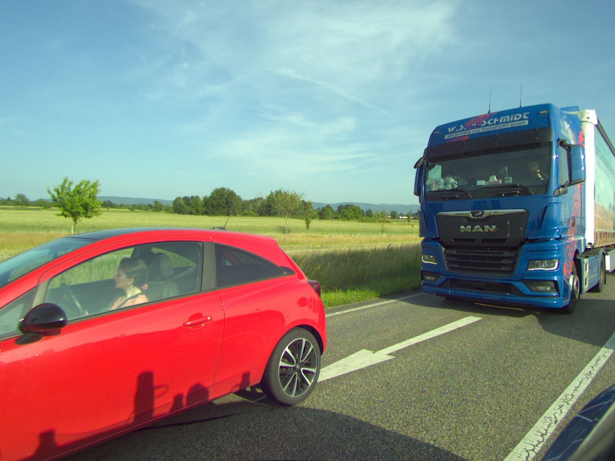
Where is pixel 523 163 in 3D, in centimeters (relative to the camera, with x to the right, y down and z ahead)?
(468, -141, 864)

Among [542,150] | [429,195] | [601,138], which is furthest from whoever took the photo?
[601,138]

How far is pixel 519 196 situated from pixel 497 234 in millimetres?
707

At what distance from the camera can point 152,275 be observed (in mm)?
3845

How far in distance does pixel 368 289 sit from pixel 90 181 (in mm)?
22476

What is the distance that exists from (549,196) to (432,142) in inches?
94.2

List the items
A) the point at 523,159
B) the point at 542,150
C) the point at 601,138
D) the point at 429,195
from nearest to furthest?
the point at 542,150, the point at 429,195, the point at 523,159, the point at 601,138

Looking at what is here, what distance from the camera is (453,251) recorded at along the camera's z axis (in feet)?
24.4

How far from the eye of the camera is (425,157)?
7836 millimetres

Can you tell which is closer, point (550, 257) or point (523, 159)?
point (550, 257)

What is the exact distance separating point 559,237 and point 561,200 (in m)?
0.59

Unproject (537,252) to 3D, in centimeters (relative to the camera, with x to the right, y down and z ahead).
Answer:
(378, 35, 659)

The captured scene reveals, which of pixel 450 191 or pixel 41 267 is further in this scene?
pixel 450 191

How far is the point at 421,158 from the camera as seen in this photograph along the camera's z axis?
25.2 ft

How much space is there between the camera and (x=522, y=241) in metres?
7.03

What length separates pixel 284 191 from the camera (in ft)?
107

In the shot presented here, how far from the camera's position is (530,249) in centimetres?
666

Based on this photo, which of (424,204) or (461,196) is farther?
(424,204)

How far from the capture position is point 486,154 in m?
7.25

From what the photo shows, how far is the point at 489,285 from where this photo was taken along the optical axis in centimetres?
708

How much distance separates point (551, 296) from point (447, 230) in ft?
6.36

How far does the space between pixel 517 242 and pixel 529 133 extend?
6.03 ft

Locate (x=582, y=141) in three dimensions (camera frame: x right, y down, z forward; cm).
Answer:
(555, -173, 811)
